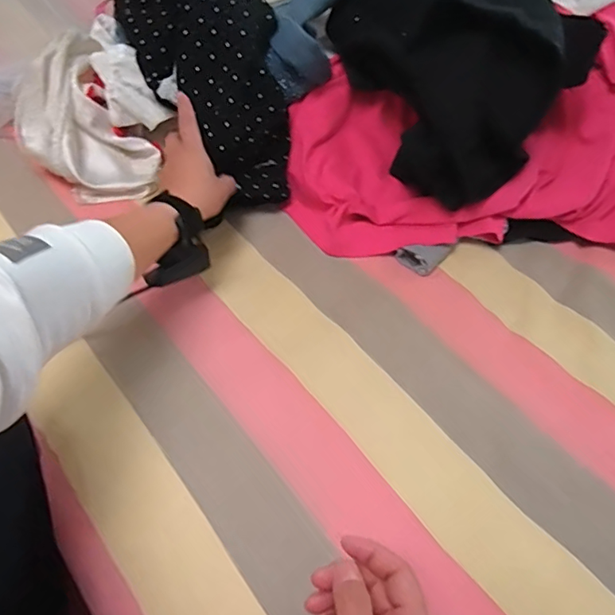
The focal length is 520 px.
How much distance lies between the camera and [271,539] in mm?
455

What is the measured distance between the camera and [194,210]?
1.737ft

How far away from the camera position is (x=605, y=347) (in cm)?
58.7

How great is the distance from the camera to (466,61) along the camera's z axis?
541mm

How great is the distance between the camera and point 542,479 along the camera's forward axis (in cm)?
50.4

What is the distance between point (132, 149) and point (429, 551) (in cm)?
60.3

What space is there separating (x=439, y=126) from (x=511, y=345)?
10.36 inches

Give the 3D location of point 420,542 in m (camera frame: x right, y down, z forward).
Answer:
(0.102, 0.212, 0.484)

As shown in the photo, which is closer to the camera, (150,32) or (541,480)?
(541,480)

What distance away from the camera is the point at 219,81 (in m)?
0.60

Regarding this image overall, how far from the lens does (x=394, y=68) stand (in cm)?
58.5

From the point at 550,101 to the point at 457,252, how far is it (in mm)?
203

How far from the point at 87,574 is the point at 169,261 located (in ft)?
0.98

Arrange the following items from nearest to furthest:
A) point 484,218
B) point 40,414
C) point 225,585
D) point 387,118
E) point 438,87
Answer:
point 225,585 → point 40,414 → point 438,87 → point 484,218 → point 387,118

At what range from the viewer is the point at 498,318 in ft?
2.01

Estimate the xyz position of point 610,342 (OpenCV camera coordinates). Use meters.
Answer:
(0.345, 0.039, 0.592)

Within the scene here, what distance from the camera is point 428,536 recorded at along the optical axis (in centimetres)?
48.4

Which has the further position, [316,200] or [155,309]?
[316,200]

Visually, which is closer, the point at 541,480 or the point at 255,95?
the point at 541,480

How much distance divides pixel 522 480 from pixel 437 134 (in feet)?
1.23

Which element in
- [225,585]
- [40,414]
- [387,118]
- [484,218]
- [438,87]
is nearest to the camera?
[225,585]

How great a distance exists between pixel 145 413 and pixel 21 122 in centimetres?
40.7

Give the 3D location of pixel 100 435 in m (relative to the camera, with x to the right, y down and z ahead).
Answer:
(-0.198, 0.121, 0.504)
